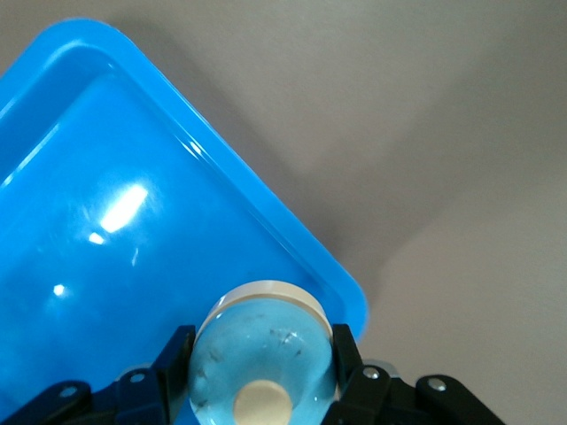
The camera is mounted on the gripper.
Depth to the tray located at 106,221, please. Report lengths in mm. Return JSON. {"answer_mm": 232}
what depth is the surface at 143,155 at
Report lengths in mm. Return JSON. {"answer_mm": 224}
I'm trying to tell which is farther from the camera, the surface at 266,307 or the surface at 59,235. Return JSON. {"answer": "surface at 59,235"}
